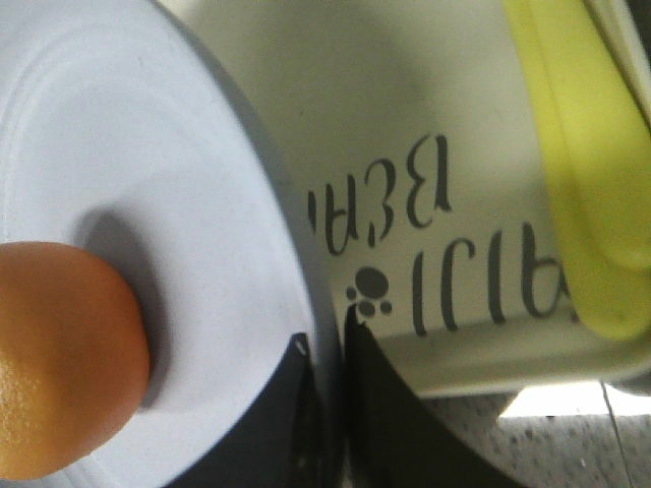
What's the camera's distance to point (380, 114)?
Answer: 18.7 centimetres.
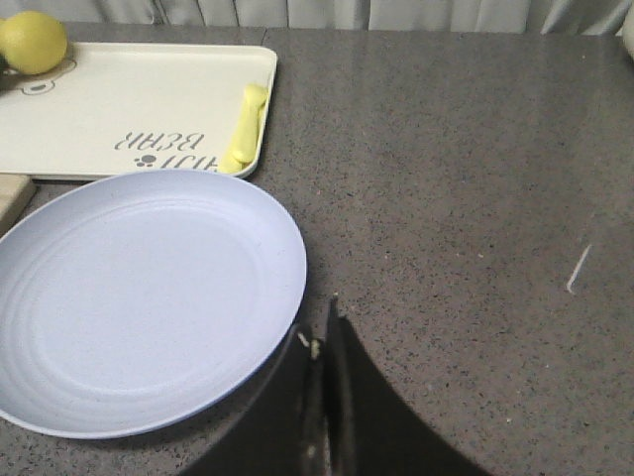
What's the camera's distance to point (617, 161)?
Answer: 47.3 centimetres.
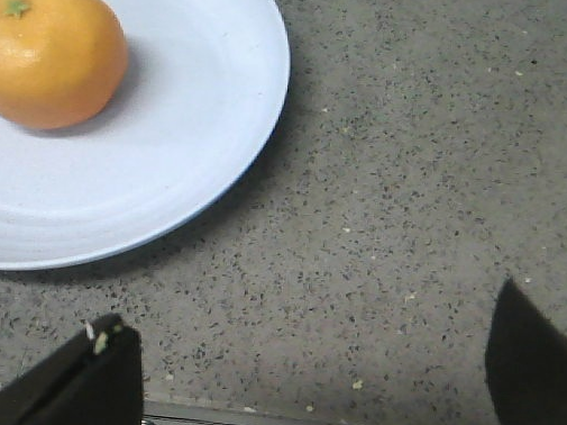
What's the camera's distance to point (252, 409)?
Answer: 23.1 centimetres.
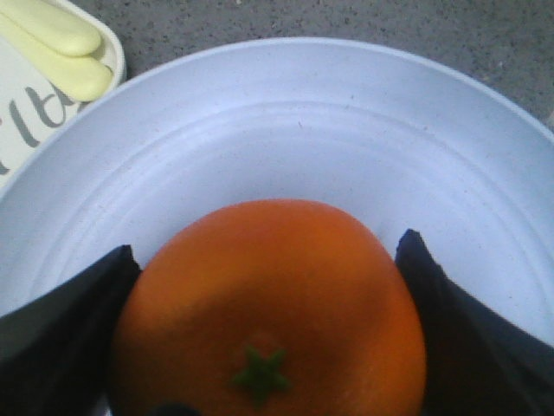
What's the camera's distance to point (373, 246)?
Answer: 10.2 centimetres.
